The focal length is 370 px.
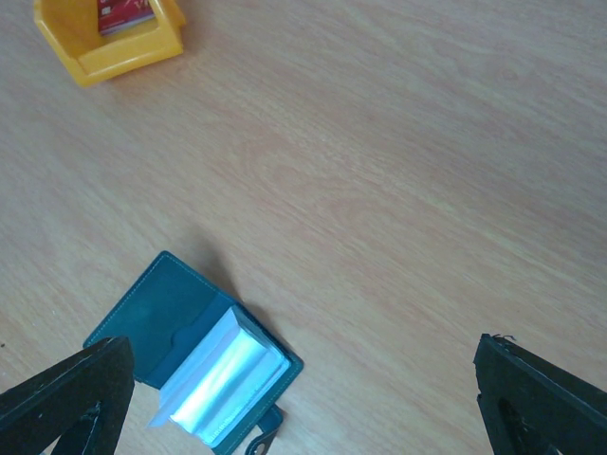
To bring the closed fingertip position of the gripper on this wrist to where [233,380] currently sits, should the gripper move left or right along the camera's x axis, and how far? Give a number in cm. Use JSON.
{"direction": "left", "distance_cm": 5.4}

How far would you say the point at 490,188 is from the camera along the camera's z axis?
0.309 m

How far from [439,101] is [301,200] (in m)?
0.152

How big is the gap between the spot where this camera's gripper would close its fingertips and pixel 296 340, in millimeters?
229

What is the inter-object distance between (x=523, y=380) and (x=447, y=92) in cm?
31.2

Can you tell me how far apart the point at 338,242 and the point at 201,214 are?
0.438 feet

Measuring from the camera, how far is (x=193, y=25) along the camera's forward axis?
0.407 metres

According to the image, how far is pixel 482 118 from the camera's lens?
1.057 ft

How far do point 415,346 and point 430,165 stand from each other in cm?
15.2

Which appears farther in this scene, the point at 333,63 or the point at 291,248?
the point at 333,63

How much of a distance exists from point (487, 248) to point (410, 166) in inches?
3.68

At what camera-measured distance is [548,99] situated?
31.4 centimetres

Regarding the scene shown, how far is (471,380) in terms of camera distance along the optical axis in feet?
0.925

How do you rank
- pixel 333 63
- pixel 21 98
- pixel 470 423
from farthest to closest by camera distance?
1. pixel 21 98
2. pixel 333 63
3. pixel 470 423

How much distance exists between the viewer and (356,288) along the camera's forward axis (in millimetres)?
314

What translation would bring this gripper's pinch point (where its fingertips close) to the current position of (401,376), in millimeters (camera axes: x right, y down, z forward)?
(79, 86, 197)

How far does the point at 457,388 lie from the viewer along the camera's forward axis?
0.283m

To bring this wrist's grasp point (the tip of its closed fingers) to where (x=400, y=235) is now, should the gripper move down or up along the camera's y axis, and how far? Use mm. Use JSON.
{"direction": "up", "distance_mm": 25}

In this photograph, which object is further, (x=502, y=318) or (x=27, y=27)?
(x=27, y=27)

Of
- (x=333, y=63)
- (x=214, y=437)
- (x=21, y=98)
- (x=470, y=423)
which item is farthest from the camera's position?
(x=21, y=98)

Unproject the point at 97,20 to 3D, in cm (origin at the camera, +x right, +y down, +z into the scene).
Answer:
(-23.7, -23.8, 42.9)

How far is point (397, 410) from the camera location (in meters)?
0.288

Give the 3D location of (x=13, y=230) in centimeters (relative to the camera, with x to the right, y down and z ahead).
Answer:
(-31.0, 0.7, 39.8)

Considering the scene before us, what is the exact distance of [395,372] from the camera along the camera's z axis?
0.294 metres

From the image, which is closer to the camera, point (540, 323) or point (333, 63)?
point (540, 323)

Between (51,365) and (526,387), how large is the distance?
415 mm

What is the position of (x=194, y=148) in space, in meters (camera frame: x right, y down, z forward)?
(-0.106, -0.077, 0.374)
